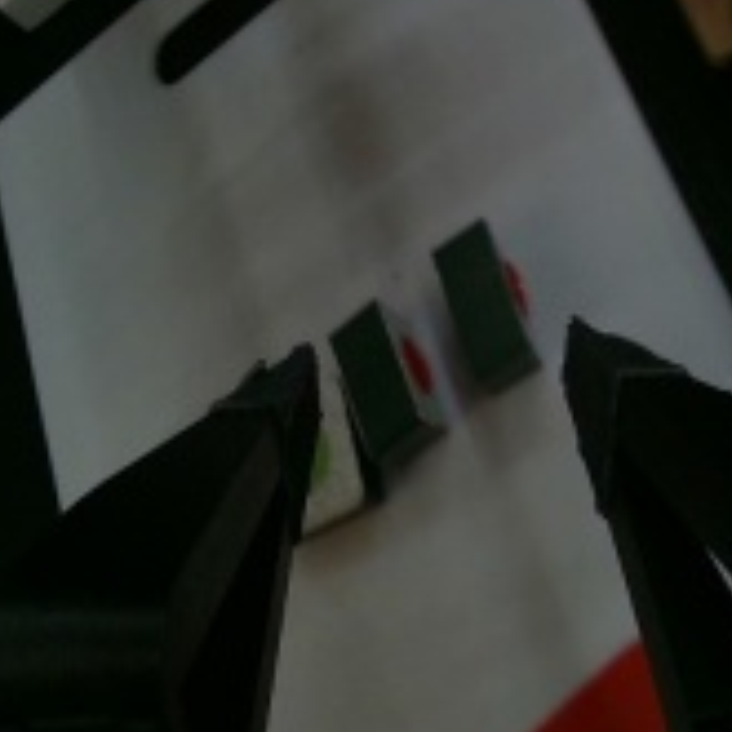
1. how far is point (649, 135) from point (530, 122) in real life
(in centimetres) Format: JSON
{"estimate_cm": 4.6}
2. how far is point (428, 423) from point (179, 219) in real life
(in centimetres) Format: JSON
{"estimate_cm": 15.0}
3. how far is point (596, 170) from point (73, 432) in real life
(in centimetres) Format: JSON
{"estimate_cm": 24.5}
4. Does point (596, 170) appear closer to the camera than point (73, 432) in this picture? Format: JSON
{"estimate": true}
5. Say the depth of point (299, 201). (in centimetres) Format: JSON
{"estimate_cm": 30.3}
